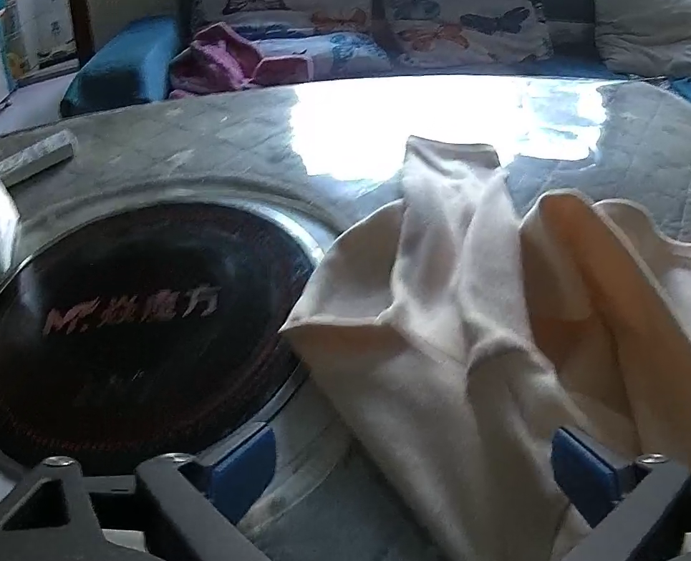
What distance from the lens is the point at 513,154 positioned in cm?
42.2

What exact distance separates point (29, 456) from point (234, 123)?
0.358 m

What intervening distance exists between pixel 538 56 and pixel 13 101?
10.080 ft

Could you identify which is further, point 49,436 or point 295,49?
point 295,49

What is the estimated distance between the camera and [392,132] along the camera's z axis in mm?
456

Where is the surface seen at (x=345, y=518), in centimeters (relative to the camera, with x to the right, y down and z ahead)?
(-0.2, 9.3, 19.4)

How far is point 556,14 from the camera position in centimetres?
176.4

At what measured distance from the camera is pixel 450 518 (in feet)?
0.576

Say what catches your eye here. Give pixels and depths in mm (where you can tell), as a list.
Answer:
- black round cooktop (141, 329): 285 mm
- cream long-sleeved garment (527, 315)
- flat grey bar (40, 154): 441 mm

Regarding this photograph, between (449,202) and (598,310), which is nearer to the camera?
(598,310)

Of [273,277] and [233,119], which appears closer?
[273,277]

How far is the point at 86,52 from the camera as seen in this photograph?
1769mm

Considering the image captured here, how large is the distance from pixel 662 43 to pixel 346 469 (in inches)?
86.78

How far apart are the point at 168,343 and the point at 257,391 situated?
0.064 metres

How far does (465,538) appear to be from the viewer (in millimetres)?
170

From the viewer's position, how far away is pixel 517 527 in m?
0.158

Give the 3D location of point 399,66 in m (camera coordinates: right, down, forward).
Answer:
(0.159, -0.693, 1.622)

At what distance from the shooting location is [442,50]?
5.423ft
